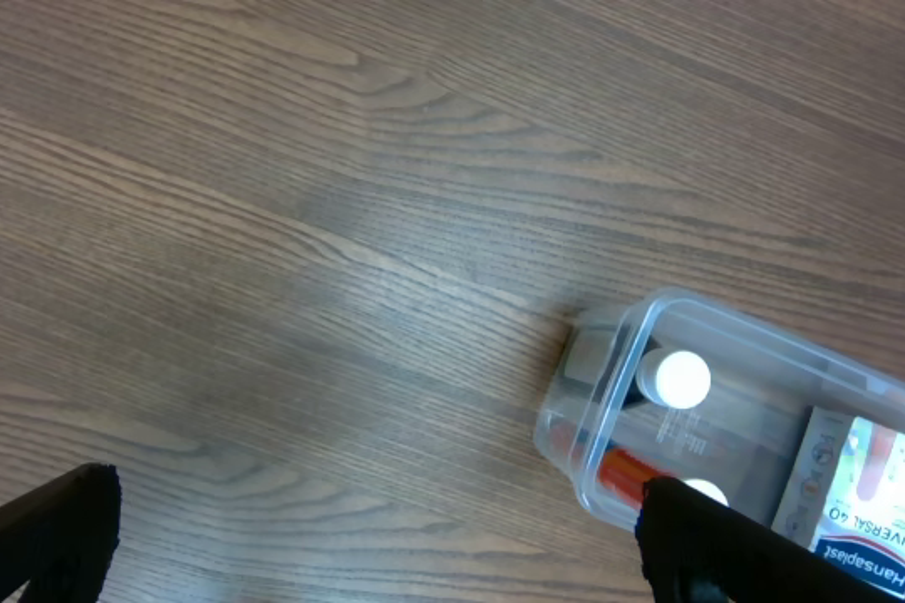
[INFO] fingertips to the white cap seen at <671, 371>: 23.2 cm.
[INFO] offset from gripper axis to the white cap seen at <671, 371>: Right: 14.8 cm / down: 7.9 cm.
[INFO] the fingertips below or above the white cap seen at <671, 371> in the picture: Below.
